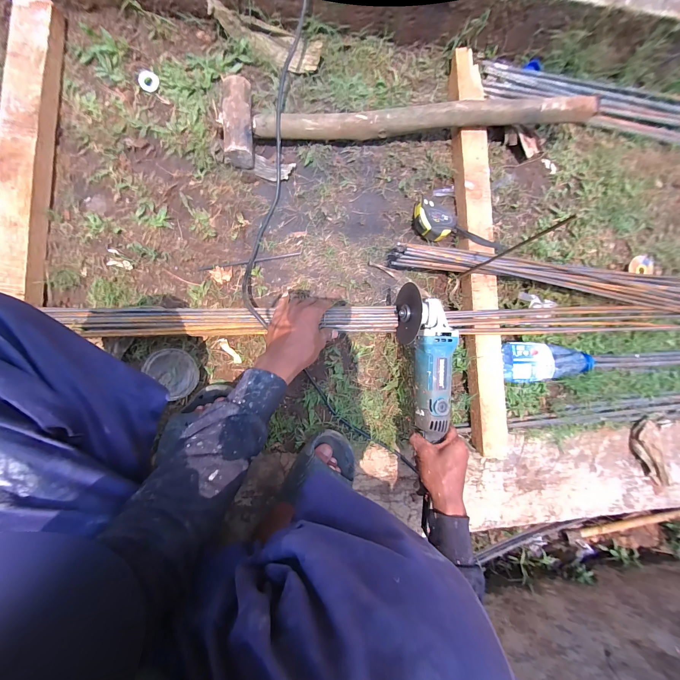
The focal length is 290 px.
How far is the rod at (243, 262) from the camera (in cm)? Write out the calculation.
Edge pixels: (199, 270), (300, 254)
Physical size ≈ 18.8 cm
Size in pixels = √((300 - 199)² + (270 - 254)²) = 102 px
Distance = focal length · physical size / size in pixels = 290 · 18.8 / 102 = 53.5 cm
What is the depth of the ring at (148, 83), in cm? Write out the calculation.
Edge pixels: (149, 70), (149, 93)
Physical size ≈ 4.1 cm
Size in pixels = 93 - 70 = 23 px
Distance = focal length · physical size / size in pixels = 290 · 4.1 / 23 = 51.7 cm
